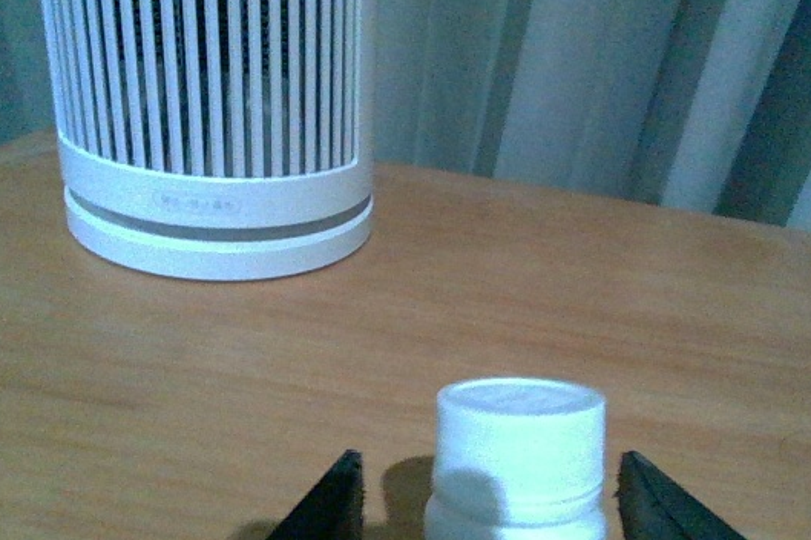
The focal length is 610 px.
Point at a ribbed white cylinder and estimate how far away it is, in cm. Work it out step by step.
Position in the image: (204, 114)
Edge pixels: (55, 121), (370, 121)
Size in the image = 370 − 55 = 315 px
Physical size ≈ 11.4 cm
Distance = focal length × physical size ÷ size in the image = 610 × 11.4 ÷ 315 = 22.1 cm
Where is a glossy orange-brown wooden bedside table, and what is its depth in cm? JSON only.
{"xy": [712, 344], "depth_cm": 23.9}
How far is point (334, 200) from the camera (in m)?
0.237
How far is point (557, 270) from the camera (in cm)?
27.9
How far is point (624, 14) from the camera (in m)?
0.437
